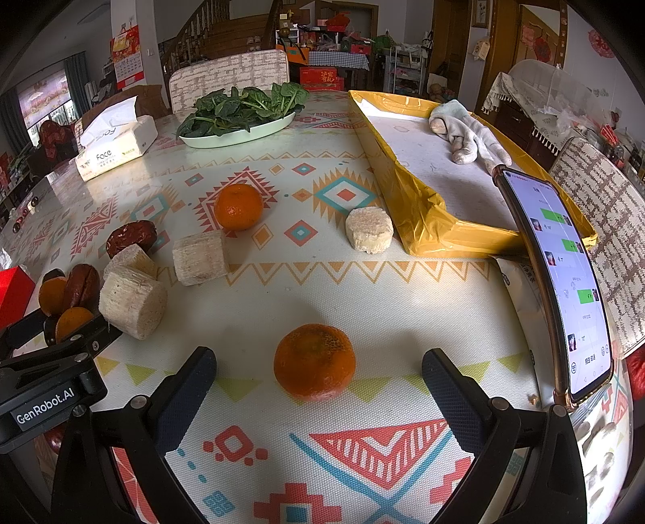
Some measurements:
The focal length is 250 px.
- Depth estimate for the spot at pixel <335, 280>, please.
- 14.2 centimeters.
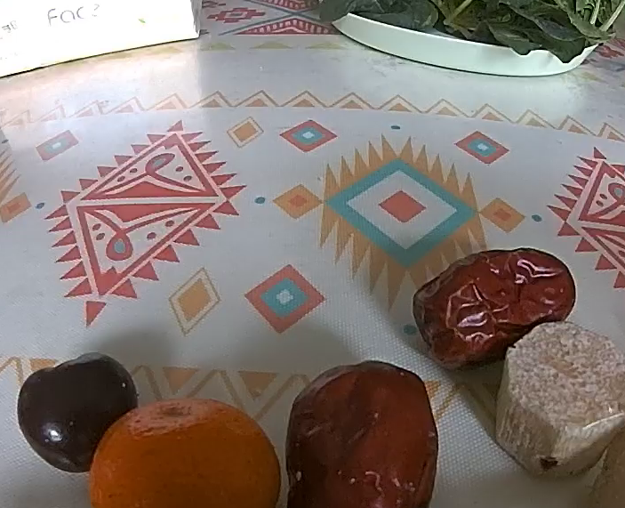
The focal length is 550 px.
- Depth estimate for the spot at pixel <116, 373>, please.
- 11.4 centimeters.
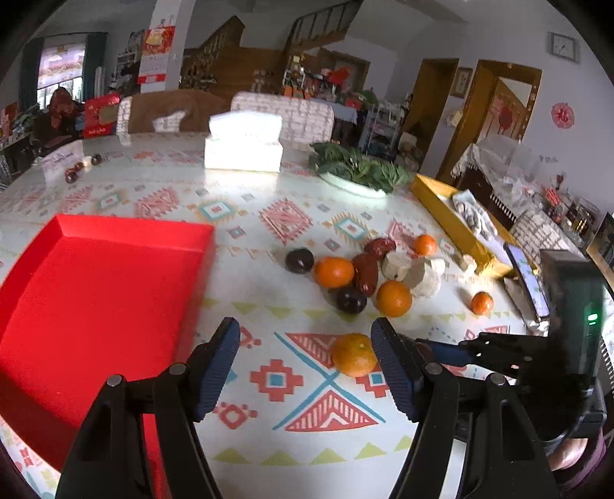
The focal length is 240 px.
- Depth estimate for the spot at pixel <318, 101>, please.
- 234.5 centimeters.
